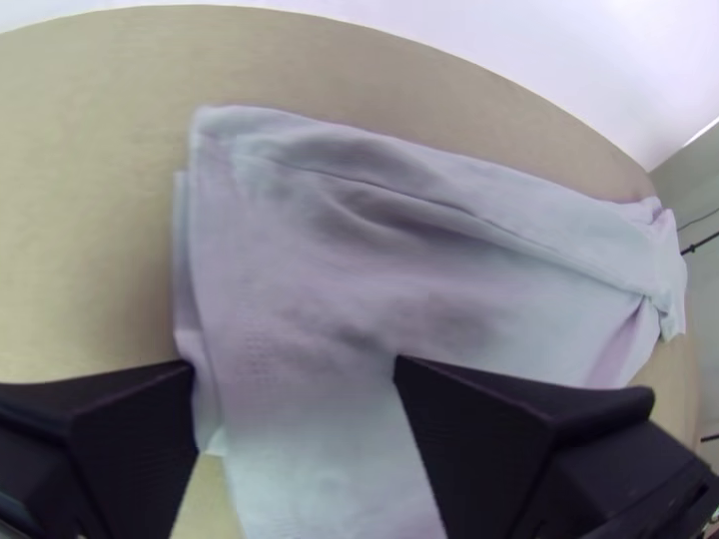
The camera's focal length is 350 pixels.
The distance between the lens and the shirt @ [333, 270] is 129 millimetres.
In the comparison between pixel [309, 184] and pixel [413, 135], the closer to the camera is pixel [309, 184].
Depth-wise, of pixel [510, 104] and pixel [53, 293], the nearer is pixel [53, 293].
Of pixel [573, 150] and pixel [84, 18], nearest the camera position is pixel [84, 18].
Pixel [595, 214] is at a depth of 229 millimetres.
